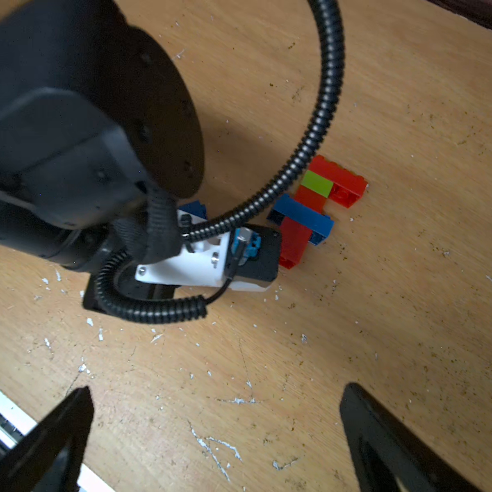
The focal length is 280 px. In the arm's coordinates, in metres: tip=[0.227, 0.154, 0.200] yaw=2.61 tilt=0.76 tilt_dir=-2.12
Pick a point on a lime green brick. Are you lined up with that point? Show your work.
Lime green brick: at (316, 183)
Where the gripper would land, going straight down: (207, 357)
Offset right in the picture ≈ 0.114 m
Offset up in the picture ≈ 0.166 m
Picture right, in the arm's axes = (cos(yaw), sin(yaw)) = (cos(2.61), sin(2.61)) = (-0.862, 0.507)
Picture up, in the arm's axes = (-sin(yaw), cos(yaw)) = (-0.507, -0.862)
Move = offset right · picture right + offset up · picture up = 0.114 · (-0.862, 0.507) + 0.166 · (-0.507, -0.862) = (-0.182, -0.085) m
New position = tip + move = (0.227, 0.154) + (-0.182, -0.085) = (0.045, 0.069) m
Length of the move = √((-0.182)² + (-0.085)²) = 0.201 m
Lined up (within 0.02 m)? 0.201 ≥ 0.02, so no
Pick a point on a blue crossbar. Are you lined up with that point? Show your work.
Blue crossbar: at (302, 218)
Where the gripper would land, going straight down: (207, 357)
Offset right in the picture ≈ 0.095 m
Offset up in the picture ≈ 0.128 m
Picture right, in the arm's axes = (cos(yaw), sin(yaw)) = (cos(2.61), sin(2.61)) = (-0.862, 0.507)
Picture up, in the arm's axes = (-sin(yaw), cos(yaw)) = (-0.507, -0.862)
Move = offset right · picture right + offset up · picture up = 0.095 · (-0.862, 0.507) + 0.128 · (-0.507, -0.862) = (-0.147, -0.062) m
New position = tip + move = (0.227, 0.154) + (-0.147, -0.062) = (0.080, 0.092) m
Length of the move = √((-0.147)² + (-0.062)²) = 0.160 m
Lined up (within 0.02 m)? 0.160 ≥ 0.02, so no
